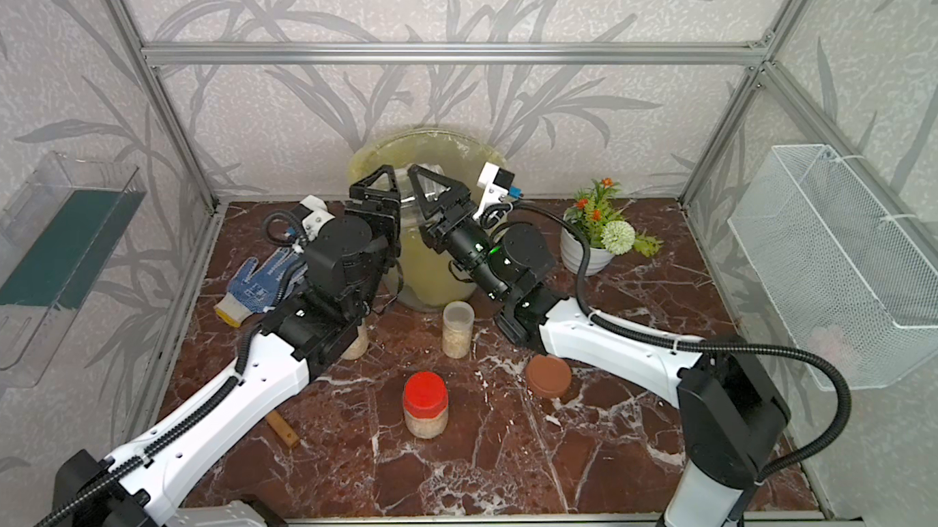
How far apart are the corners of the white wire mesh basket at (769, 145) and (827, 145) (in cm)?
9.8
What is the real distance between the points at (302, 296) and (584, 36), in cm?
74.5
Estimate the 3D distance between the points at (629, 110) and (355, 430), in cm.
86.3
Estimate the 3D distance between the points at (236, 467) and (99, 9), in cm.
81.8
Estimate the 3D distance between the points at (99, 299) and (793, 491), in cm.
120.5
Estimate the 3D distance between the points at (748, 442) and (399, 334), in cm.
63.5
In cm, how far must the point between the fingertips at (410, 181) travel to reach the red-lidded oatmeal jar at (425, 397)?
33.4
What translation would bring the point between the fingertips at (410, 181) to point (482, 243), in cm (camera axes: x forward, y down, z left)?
-4.6, 8.7, -9.8
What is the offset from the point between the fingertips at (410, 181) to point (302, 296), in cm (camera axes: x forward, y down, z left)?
-13.5, 15.0, 11.9
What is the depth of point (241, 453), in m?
0.856
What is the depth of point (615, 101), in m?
1.073
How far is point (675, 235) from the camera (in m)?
1.165
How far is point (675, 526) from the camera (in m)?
0.639
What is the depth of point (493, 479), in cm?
82.5
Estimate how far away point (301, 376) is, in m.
0.514
